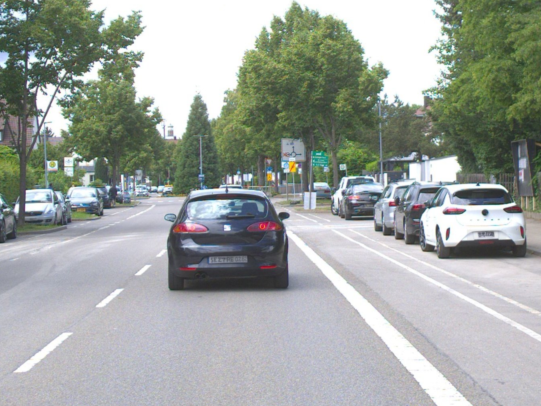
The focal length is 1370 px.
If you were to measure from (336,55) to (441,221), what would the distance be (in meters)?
36.6

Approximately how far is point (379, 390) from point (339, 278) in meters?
11.4

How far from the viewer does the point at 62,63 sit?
5080 cm

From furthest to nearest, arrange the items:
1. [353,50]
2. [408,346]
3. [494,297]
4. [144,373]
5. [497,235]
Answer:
[353,50] > [497,235] > [494,297] > [408,346] > [144,373]

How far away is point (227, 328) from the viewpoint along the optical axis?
574 inches

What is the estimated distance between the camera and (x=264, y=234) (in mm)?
18674

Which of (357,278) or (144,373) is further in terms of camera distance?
(357,278)

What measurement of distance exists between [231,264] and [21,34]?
33.5 metres

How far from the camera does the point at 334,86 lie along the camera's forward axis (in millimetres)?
65292

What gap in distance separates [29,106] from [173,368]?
138ft

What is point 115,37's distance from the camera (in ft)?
160

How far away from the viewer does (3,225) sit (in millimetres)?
40266

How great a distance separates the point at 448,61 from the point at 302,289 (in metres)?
31.8

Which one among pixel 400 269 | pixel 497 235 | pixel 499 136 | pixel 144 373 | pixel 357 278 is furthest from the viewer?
pixel 499 136

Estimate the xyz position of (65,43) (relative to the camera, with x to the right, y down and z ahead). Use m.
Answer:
(-7.19, -5.52, 48.01)

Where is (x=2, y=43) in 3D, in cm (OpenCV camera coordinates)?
(-1001, -590, 5121)

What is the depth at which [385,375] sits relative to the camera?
11.0m

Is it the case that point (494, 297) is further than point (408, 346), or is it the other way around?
point (494, 297)

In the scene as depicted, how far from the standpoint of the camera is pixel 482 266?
81.0 ft

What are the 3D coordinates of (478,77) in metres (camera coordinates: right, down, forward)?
(6.54, -3.89, 43.07)

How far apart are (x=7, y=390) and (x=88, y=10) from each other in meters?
39.2

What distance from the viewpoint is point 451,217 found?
88.2 ft

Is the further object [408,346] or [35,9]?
[35,9]
